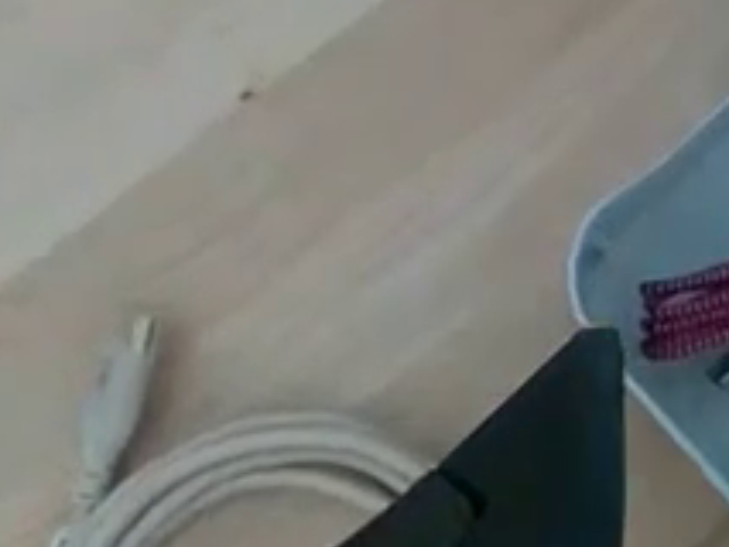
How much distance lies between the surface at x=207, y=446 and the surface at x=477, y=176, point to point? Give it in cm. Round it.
Close to 11cm.
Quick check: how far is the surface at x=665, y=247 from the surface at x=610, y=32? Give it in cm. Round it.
Straight line: 7cm.
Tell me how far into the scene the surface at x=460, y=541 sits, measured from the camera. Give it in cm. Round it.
About 7cm from the camera.
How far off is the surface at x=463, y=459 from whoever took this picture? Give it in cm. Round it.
I'd say 8cm.
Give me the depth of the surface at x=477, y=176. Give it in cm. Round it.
Close to 34cm.
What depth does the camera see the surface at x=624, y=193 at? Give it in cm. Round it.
It's 31cm away.
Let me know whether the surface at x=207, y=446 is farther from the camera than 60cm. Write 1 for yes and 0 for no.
0
